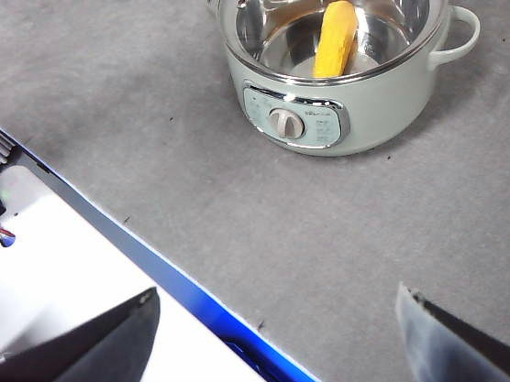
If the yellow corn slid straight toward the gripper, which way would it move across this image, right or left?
left

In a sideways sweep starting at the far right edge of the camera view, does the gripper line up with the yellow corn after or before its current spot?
before

